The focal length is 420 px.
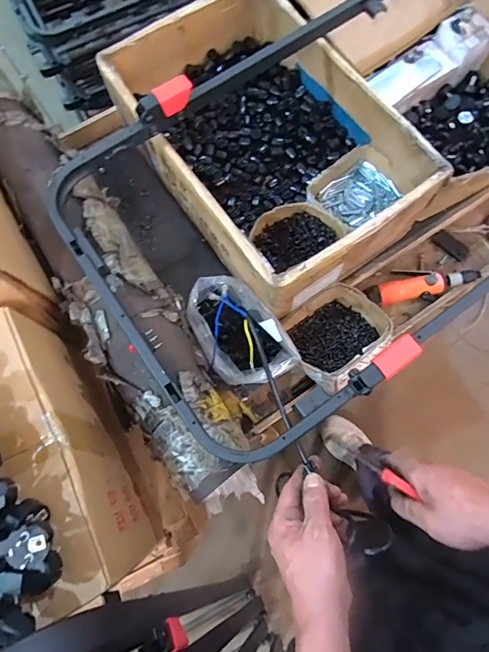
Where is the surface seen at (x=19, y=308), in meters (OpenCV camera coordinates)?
(-0.285, -0.023, 0.538)

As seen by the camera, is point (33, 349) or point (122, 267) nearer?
point (33, 349)

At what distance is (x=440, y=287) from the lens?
74.4 cm

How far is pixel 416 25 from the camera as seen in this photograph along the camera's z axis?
2.601ft

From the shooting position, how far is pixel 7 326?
50.1 centimetres

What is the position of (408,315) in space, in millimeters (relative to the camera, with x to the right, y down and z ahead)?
(306, -20, 789)

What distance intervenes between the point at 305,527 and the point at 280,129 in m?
0.684

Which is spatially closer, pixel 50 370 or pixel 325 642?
pixel 325 642

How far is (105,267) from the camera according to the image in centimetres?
57.8

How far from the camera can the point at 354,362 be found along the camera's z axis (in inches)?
25.59

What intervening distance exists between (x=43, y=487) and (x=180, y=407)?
16.4 centimetres

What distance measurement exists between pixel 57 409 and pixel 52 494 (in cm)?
8.9

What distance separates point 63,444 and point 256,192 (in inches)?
21.95

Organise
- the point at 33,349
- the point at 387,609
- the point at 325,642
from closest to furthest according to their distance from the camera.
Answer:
the point at 325,642
the point at 33,349
the point at 387,609

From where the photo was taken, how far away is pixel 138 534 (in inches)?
21.48

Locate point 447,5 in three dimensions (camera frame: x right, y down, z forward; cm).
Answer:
(39.0, -61.6, 79.2)

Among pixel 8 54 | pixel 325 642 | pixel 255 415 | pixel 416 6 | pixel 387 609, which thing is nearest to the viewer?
pixel 325 642

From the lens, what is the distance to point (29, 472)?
0.464m

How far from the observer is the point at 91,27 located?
1266mm

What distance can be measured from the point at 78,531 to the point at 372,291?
57.7 cm

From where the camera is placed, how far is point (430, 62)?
2.637 ft

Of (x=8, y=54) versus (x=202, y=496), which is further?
(x=8, y=54)

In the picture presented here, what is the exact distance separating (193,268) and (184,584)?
95.2 cm
